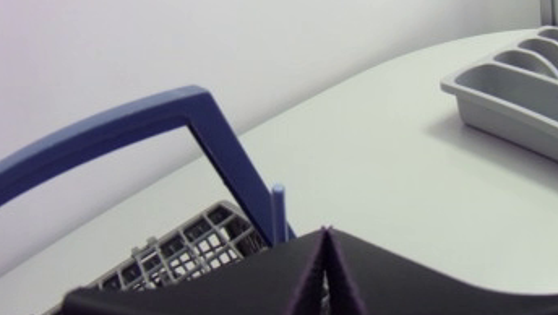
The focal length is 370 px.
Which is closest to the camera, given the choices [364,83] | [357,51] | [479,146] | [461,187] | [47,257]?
[461,187]

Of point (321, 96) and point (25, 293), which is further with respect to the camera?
point (321, 96)

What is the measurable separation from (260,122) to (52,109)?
1.104 ft

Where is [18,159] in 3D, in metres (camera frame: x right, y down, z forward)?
(-0.073, 0.001, 0.084)

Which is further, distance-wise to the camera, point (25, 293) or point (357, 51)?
point (357, 51)

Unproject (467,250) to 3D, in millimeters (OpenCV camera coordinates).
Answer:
(150, 77, 261)

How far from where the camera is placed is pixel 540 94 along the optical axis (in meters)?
0.343

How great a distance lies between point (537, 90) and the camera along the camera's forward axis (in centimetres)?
34.4

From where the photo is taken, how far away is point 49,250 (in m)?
0.468

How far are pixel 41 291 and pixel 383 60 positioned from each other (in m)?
0.712

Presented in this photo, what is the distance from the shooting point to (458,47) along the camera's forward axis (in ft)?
2.043

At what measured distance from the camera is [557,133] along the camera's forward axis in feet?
0.870

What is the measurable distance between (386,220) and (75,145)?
28.6cm

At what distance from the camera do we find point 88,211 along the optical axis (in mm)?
517

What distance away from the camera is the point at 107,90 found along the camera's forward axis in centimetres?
48.1

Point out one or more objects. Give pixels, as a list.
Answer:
- blue stick [281,213]
- basket [167,257]

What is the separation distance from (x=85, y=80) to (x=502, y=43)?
71.6 cm

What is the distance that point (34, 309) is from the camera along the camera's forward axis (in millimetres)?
362
